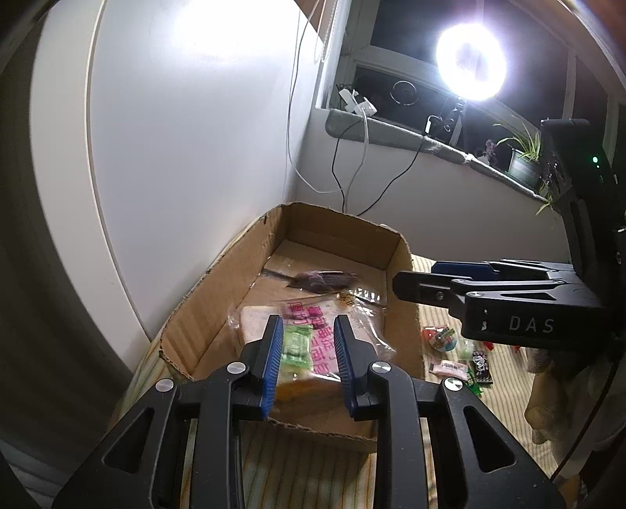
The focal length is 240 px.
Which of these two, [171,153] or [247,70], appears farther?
[247,70]

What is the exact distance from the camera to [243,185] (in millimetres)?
327

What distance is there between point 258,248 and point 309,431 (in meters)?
0.200

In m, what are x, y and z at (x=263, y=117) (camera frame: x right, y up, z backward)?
(-0.066, 0.211, -0.306)

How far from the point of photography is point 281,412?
0.498 ft

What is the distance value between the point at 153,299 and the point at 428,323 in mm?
300

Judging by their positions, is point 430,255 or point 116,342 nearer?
point 116,342

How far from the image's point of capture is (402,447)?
4.2cm

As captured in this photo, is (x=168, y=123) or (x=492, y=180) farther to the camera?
(x=492, y=180)

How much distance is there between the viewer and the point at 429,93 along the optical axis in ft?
3.348

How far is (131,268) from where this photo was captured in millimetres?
146

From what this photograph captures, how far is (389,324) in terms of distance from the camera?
23.5 centimetres

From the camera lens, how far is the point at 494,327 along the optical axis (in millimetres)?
70

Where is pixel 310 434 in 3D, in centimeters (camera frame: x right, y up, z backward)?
(0.2, -9.6, -10.8)

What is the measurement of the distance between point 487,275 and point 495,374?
6.83 inches

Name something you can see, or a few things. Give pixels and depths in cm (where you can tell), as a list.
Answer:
- open cardboard box (219, 286): 19.5 cm
- bright ring light (470, 63)
- blurred chocolate bar (323, 280): 27.5 cm
- bagged bread slice (313, 313): 20.0 cm
- green packet (296, 347): 16.7 cm

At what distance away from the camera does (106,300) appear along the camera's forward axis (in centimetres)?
11.6

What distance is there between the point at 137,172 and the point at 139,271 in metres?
0.077
